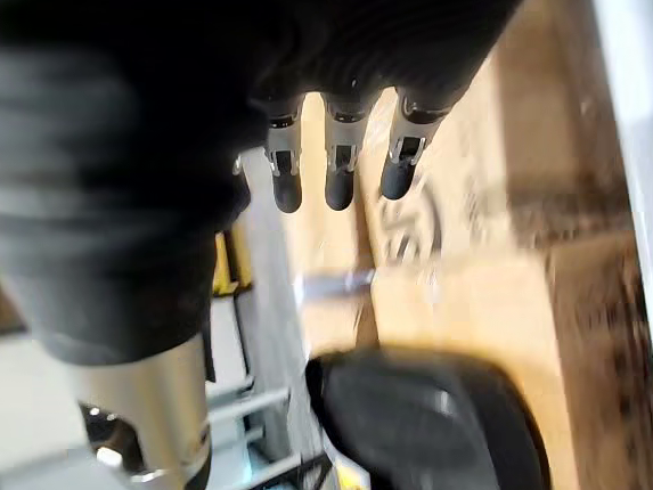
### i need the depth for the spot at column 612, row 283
242 mm.

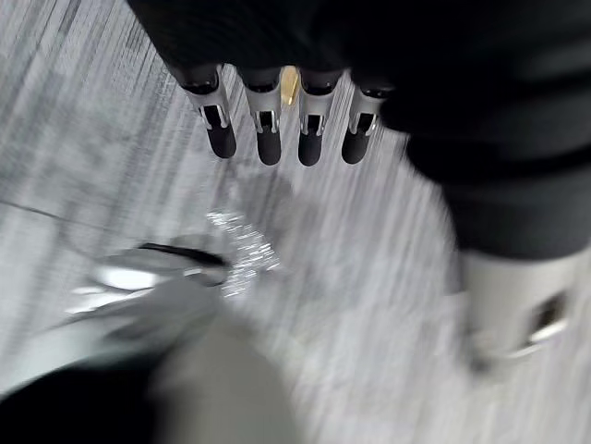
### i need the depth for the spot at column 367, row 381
697 mm.

